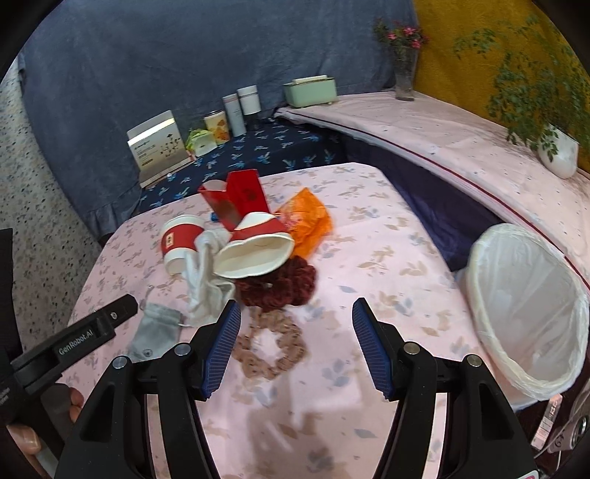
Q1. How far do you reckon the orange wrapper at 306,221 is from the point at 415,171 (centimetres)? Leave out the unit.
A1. 46.5

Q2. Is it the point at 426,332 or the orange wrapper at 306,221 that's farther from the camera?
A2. orange wrapper at 306,221

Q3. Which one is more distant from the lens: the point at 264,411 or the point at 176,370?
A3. point at 264,411

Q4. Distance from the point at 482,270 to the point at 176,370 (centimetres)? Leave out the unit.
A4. 30.7

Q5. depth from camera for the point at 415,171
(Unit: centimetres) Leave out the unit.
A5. 56.9

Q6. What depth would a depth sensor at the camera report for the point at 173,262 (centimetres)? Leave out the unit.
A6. 28.7

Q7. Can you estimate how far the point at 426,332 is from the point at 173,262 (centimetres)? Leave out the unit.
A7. 32.3

